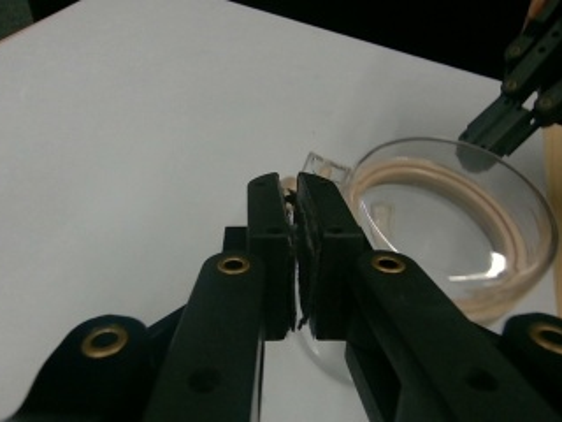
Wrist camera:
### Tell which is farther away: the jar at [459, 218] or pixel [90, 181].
Pixel [90, 181].

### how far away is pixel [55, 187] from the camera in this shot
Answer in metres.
Approx. 0.251 metres.

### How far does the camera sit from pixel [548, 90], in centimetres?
Approx. 20.9 centimetres.

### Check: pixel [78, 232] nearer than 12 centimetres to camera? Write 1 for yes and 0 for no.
0

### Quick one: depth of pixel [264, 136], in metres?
Approx. 0.319 metres.

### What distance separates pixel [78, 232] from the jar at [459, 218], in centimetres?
Approx. 21.5 centimetres.

